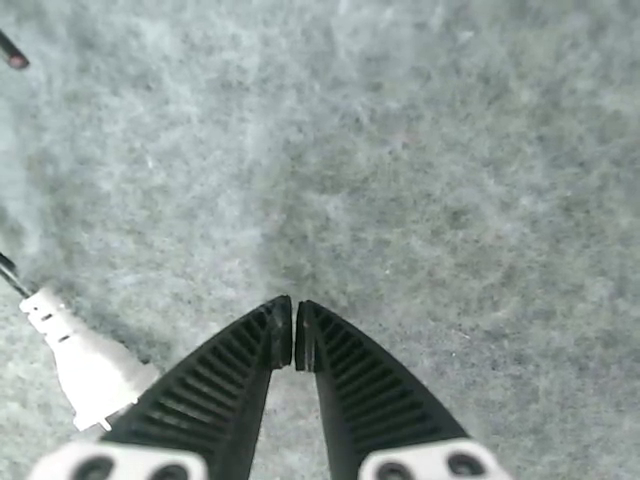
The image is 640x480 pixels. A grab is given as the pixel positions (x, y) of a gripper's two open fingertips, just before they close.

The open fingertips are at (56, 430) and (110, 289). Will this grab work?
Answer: Yes

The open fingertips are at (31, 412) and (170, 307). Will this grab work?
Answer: Yes

